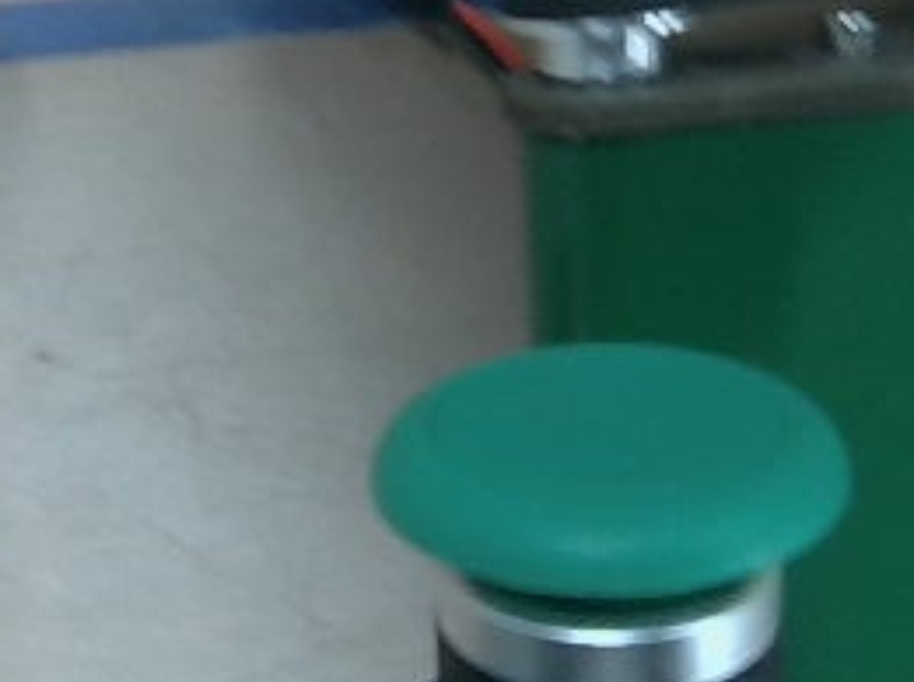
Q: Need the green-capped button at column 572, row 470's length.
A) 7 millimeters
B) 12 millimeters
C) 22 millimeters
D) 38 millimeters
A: D
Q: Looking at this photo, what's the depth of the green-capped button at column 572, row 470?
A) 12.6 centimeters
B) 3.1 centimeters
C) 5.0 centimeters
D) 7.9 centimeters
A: A
